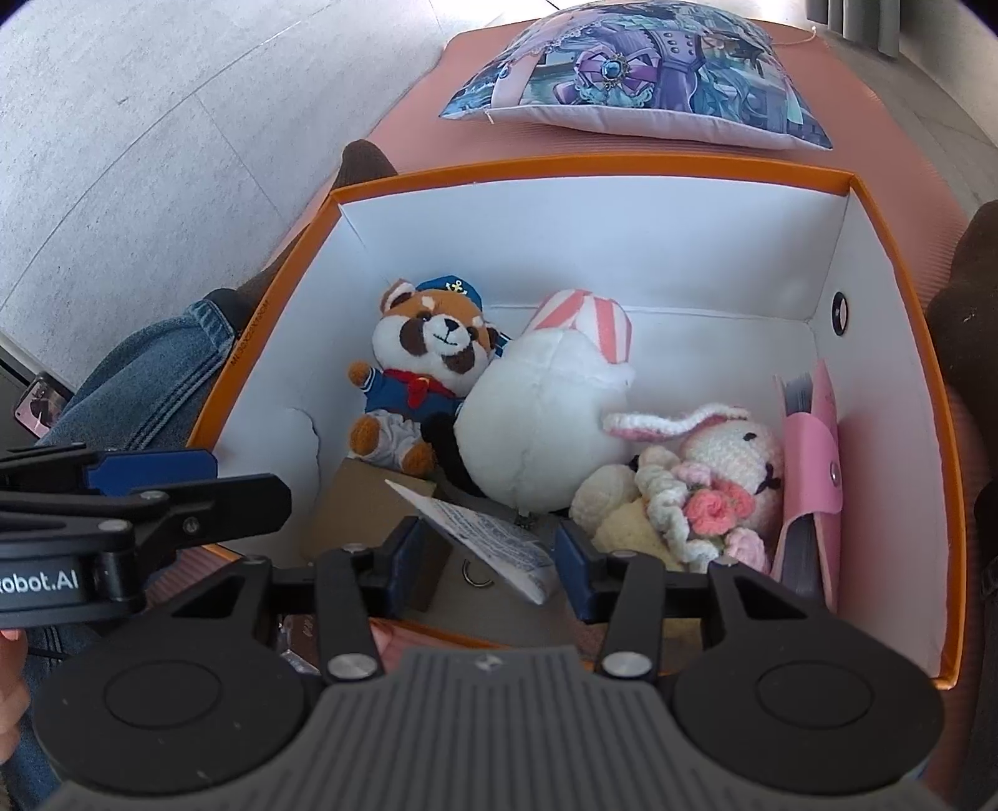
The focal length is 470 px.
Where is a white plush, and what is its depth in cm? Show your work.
Location: (528, 429)
Edges: (497, 501), (599, 350)
Size in pixels = sqrt((599 - 497)**2 + (501 - 350)**2) = 182 px
Real size ~ 8.0 cm
Distance from the camera = focal length * real size / size in pixels = 470 * 8.0 / 182 = 20.7 cm
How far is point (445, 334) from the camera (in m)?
0.249
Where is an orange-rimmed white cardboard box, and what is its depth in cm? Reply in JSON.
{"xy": [725, 260], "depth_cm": 22.7}
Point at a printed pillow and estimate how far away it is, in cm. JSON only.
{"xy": [656, 68], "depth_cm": 29.3}
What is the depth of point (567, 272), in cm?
27.2
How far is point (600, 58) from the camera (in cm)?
31.0
